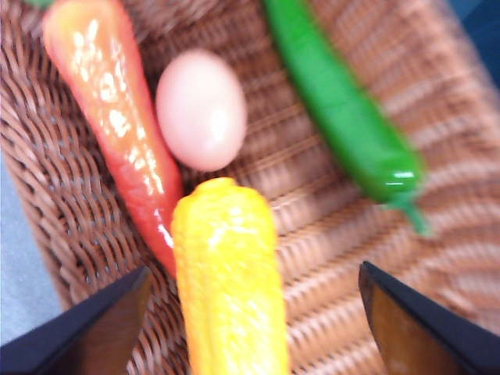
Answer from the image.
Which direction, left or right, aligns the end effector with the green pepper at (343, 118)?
right

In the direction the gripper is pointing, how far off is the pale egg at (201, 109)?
6.5 centimetres

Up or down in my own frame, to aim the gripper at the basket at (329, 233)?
down

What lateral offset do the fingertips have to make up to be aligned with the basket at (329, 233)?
4.0 centimetres to the right

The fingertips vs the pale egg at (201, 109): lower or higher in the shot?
lower

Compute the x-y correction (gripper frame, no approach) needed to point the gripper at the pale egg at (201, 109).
2.6 centimetres to the left; 4.7 centimetres up

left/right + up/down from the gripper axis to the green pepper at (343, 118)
4.2 centimetres to the right; 4.2 centimetres up

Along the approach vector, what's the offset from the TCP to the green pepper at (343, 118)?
7.2 centimetres

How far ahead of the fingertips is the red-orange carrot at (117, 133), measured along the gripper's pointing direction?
5.7 centimetres

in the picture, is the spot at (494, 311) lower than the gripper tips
yes

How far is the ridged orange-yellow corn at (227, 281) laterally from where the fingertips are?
1.2 centimetres to the left

